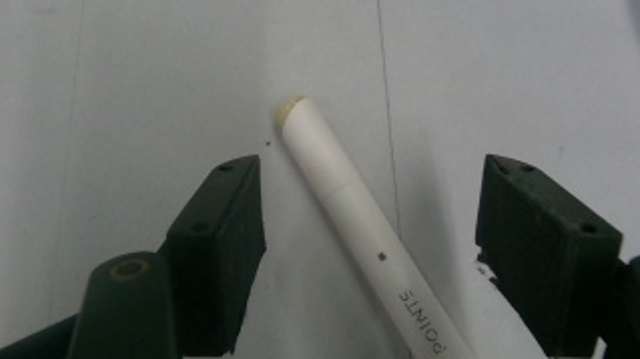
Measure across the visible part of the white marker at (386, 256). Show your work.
Real span ≈ 1.2 cm
Endpoints: (363, 271), (402, 247)
Apparent span = √((402 - 363)² + (271 - 247)²) = 46 px
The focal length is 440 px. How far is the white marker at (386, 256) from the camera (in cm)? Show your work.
Distance from the camera = focal length · real span / apparent span = 440 · 1.2 / 46 = 11.5 cm
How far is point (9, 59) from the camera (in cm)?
12.6
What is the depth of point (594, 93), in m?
0.14
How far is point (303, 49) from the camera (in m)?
0.14
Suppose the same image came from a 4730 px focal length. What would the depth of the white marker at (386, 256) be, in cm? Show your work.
Distance from the camera = focal length · real span / apparent span = 4730 · 1.2 / 46 = 123.4 cm
